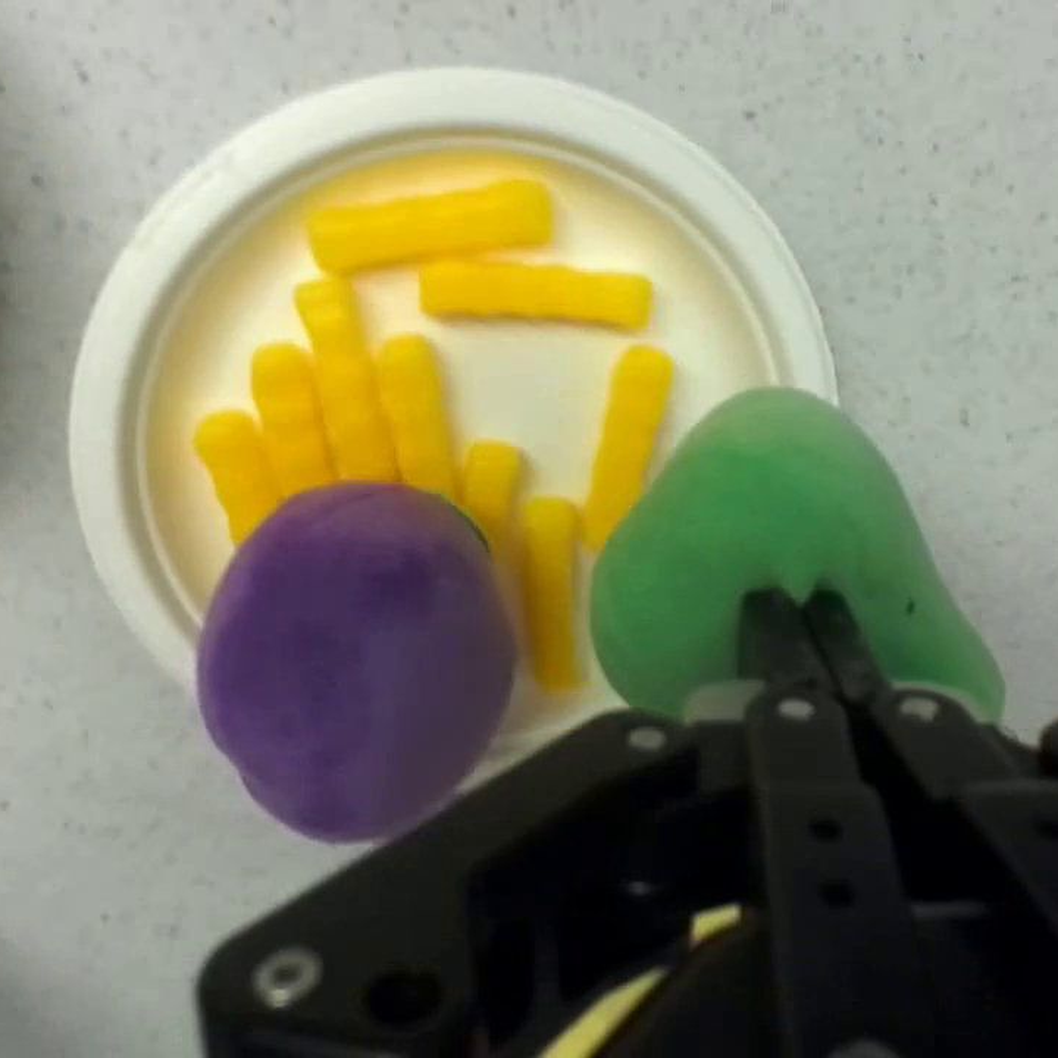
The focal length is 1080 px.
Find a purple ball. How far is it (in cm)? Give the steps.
Position in the image: (356, 648)
Edges: (241, 773), (478, 536)
Span in pixels = √((478 - 241)² + (773 - 536)²) = 335 px
Actual span ≈ 6.6 cm
Distance = focal length × actual span / span in pixels = 1080 × 6.6 / 335 = 21.3 cm
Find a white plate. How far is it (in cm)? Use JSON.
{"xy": [422, 130], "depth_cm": 22.1}
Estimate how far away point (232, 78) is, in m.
0.225
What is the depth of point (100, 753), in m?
0.286
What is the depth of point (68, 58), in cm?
21.9
